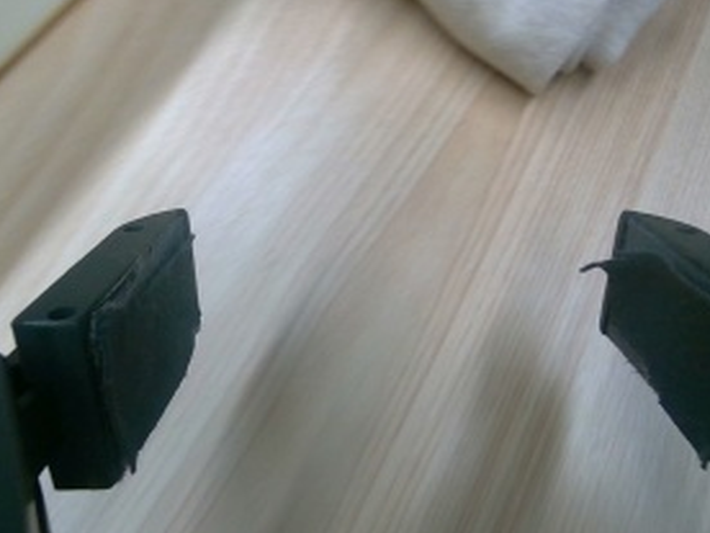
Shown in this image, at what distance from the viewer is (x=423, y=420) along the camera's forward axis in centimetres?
11.5

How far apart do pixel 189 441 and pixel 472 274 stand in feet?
0.23

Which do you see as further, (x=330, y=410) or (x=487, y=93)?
(x=487, y=93)

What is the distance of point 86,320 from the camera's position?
66 mm

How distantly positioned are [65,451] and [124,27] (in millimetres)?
127

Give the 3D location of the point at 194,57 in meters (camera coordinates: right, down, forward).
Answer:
(-0.044, -0.057, 0.150)

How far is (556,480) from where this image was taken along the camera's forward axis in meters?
0.11

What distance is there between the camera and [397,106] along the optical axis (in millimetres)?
143

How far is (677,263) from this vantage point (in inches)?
3.17

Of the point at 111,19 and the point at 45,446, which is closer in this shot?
the point at 45,446

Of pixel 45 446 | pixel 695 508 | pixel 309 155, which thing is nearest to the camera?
pixel 45 446

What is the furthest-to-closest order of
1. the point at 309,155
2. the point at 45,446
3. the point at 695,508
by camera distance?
1. the point at 309,155
2. the point at 695,508
3. the point at 45,446

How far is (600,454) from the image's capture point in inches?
4.39

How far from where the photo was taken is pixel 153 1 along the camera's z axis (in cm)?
15.8

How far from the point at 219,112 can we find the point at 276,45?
0.03 m

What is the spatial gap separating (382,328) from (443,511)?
0.125ft

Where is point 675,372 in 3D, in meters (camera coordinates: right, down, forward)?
(0.047, 0.016, 0.082)

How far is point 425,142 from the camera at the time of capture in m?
0.14

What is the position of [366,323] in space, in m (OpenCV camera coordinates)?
(0.003, 0.012, 0.122)

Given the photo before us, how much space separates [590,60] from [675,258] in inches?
3.41

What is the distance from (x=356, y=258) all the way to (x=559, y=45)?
7.8 cm

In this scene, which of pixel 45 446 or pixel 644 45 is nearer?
pixel 45 446

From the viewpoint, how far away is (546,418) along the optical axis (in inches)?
4.49
